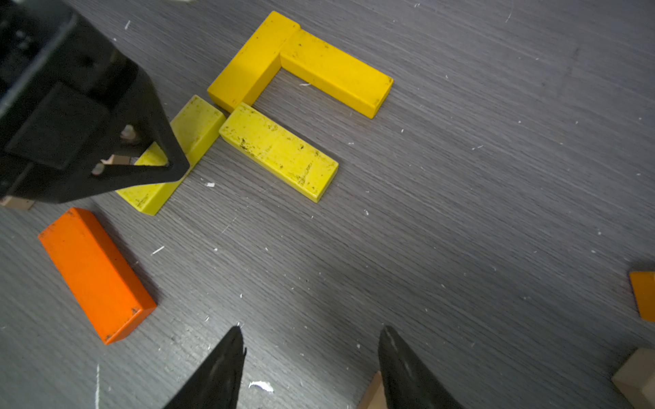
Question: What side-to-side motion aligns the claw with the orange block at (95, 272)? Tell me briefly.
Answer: 145 mm to the left or so.

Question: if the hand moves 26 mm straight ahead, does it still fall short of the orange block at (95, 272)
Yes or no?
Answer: yes

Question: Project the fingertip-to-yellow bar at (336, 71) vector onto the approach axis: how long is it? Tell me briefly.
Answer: About 145 mm.

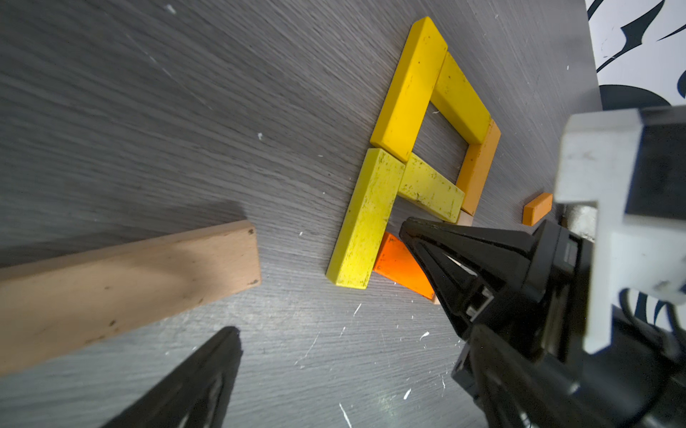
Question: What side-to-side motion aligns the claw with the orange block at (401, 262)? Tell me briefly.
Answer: 42 mm to the right or so.

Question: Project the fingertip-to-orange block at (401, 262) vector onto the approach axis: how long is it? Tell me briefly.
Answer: About 87 mm.

